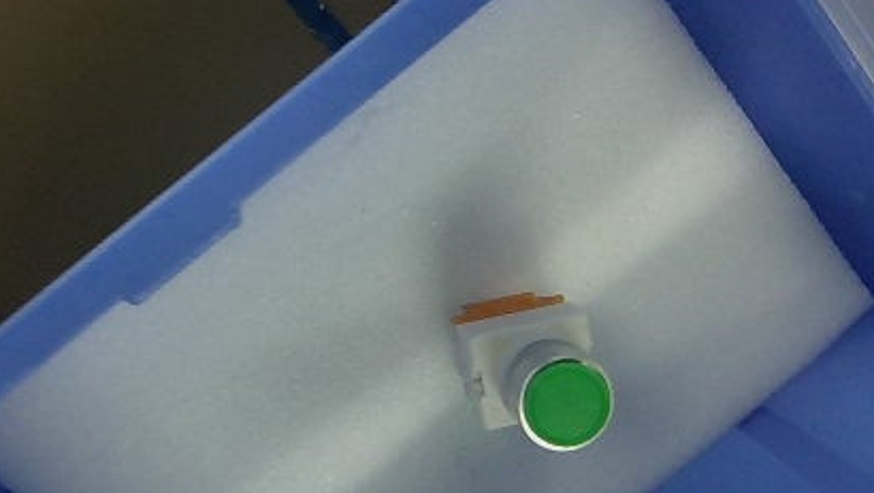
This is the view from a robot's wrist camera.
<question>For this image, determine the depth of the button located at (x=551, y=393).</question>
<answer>That's 12.2in.</answer>
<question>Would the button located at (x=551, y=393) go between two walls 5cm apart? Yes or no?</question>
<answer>yes</answer>
